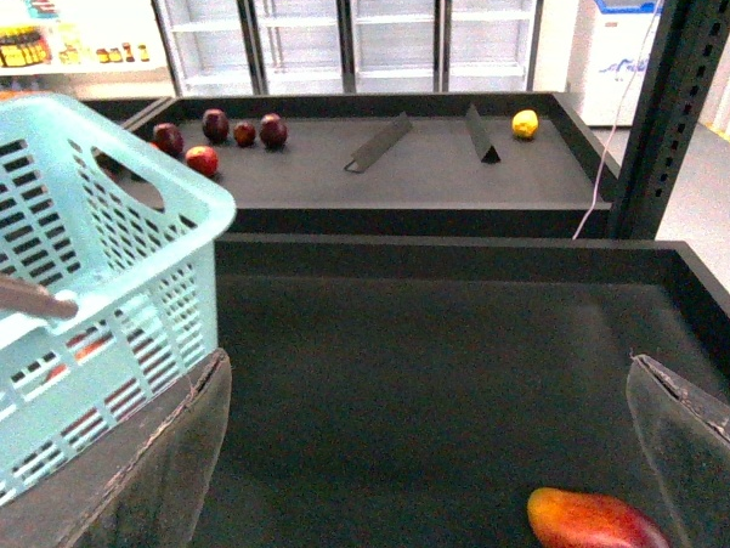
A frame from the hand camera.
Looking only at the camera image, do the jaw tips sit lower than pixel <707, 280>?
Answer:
Yes
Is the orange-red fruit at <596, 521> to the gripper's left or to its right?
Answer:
Right
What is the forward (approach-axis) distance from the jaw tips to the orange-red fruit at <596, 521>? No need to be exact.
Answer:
Approximately 18cm
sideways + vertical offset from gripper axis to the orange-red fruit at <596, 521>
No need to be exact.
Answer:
18cm to the right; 34cm down
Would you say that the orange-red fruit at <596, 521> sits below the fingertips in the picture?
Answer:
Yes
